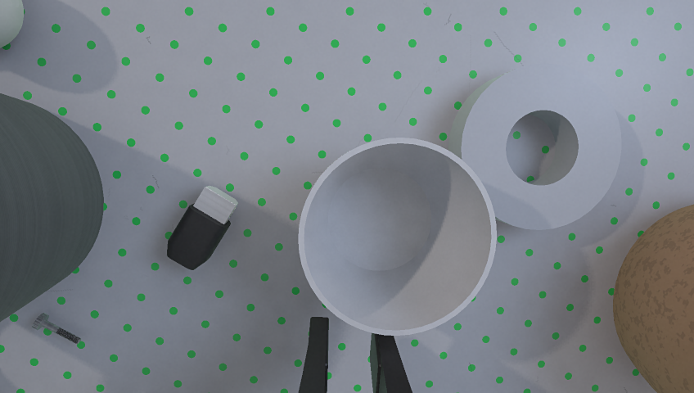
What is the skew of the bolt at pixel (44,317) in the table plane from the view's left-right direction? 31°
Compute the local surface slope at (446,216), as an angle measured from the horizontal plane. 72°
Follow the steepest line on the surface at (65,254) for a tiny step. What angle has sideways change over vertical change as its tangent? 4°
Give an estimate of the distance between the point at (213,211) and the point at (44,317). 9 cm
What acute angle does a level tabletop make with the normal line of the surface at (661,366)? 3°
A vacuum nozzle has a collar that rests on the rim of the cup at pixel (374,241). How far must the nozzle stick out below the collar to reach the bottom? 5 cm
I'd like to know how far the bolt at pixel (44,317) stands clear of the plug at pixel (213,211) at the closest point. 6 cm
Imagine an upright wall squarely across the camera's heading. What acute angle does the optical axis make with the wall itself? 7°
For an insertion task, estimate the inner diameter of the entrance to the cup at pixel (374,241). 7 cm
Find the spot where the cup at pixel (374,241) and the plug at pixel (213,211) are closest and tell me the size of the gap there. 3 cm
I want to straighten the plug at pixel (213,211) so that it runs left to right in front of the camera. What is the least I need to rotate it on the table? 58°
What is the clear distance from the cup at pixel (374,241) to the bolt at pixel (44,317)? 11 cm
